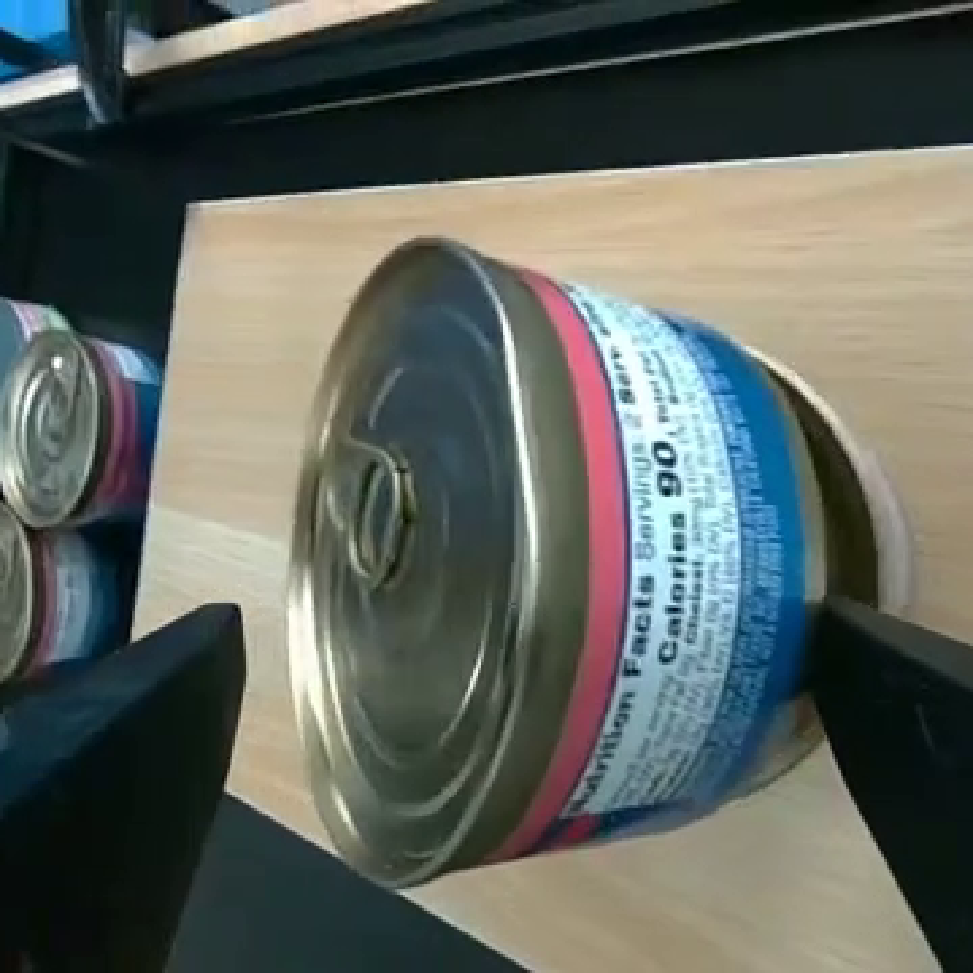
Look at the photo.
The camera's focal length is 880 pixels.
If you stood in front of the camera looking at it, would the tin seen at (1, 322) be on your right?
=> yes
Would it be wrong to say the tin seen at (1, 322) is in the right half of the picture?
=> yes
